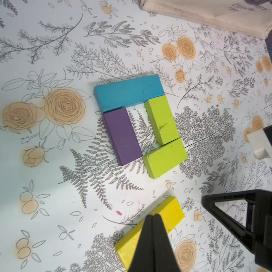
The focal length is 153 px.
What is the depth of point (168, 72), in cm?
24.0
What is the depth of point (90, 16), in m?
0.196
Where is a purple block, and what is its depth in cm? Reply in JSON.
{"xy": [122, 135], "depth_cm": 17.9}
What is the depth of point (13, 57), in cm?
15.4
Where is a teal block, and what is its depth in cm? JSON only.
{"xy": [127, 94], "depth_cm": 18.9}
